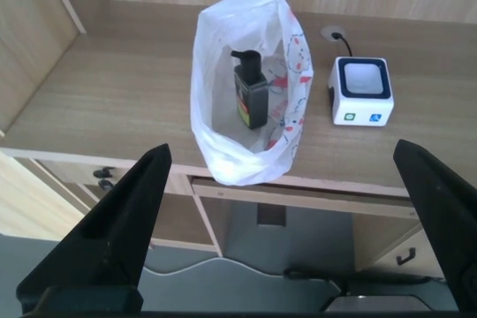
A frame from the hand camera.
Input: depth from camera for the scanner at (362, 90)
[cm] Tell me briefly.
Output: The camera sees the scanner at (362, 90) at a depth of 50.3 cm.
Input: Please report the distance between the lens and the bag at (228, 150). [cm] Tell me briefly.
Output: In camera coordinates, the bag at (228, 150) has a depth of 40.3 cm.
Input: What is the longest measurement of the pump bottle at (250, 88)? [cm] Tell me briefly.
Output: Measured along its longest side, the pump bottle at (250, 88) is about 13.2 cm.
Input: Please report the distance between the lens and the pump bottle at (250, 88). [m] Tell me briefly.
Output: From the viewpoint of this photo, the pump bottle at (250, 88) is 0.449 m away.
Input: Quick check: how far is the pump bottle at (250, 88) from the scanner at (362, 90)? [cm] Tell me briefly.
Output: distance from the pump bottle at (250, 88) to the scanner at (362, 90) is roughly 20.1 cm
